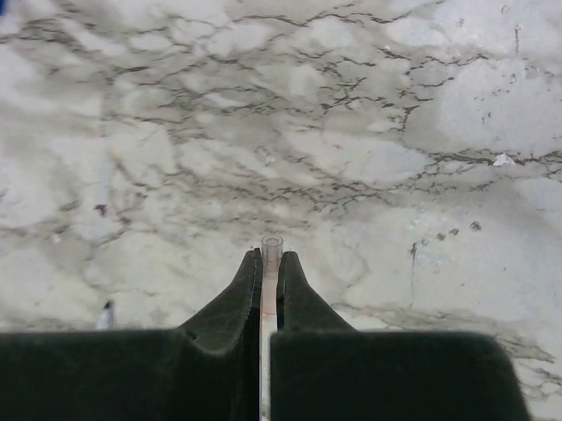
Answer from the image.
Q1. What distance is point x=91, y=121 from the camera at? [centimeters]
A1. about 23.3 cm

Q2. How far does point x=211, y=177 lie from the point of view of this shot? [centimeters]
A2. about 23.0 cm

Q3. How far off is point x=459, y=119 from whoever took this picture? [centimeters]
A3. about 19.1 cm

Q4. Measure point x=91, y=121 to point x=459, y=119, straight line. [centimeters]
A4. about 20.5 cm

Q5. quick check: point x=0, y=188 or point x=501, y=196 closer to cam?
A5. point x=501, y=196

